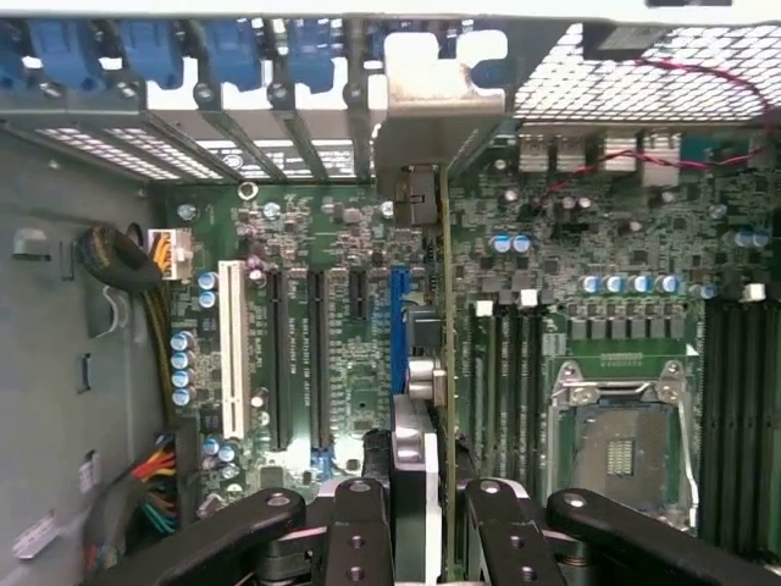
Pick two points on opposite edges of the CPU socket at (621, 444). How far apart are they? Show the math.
Physical size: about 7.7 cm
Endpoints: (547, 444), (691, 444)
Size in pixels = 691 - 547 = 144 px
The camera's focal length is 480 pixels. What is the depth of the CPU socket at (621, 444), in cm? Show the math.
Distance from the camera = focal length * physical size / size in pixels = 480 * 7.7 / 144 = 25.7 cm
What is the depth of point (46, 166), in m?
0.161
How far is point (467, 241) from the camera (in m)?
0.243
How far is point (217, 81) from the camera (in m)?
0.128
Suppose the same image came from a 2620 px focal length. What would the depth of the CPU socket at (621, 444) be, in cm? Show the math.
Distance from the camera = focal length * physical size / size in pixels = 2620 * 7.7 / 144 = 140.1 cm
